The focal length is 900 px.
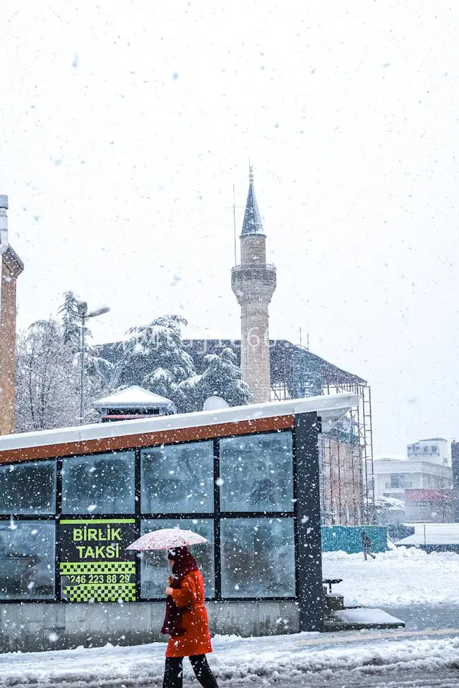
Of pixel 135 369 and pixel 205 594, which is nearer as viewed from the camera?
pixel 205 594

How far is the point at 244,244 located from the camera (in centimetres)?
7913

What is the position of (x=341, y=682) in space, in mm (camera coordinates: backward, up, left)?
(-9962, -3731, -1237)

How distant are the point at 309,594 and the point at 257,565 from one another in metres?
0.84

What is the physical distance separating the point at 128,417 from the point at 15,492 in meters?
10.7

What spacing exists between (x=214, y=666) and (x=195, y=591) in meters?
2.20

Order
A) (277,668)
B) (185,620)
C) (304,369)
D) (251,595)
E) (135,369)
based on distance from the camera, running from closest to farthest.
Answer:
1. (185,620)
2. (277,668)
3. (251,595)
4. (135,369)
5. (304,369)

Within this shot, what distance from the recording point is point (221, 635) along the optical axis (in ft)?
42.0

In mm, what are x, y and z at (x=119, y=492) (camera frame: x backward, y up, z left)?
(-13214, -2196, 1619)

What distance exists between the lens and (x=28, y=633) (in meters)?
12.7

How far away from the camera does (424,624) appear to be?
1409 cm

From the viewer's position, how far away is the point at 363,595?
1948 centimetres

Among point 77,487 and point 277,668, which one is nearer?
point 277,668

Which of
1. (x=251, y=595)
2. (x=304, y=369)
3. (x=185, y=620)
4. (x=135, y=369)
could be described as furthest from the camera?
(x=304, y=369)

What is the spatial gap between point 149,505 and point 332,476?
201 feet

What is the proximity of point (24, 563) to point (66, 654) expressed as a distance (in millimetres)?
1495

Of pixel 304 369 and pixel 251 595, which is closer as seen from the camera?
pixel 251 595

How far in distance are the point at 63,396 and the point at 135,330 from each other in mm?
7110

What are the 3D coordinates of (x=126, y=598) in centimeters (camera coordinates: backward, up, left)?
(-1289, -365, 149)

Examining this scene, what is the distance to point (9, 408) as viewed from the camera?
35722mm

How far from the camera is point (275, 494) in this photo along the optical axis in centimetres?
1331

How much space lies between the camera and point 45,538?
13039 mm

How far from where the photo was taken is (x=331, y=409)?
13.4 metres
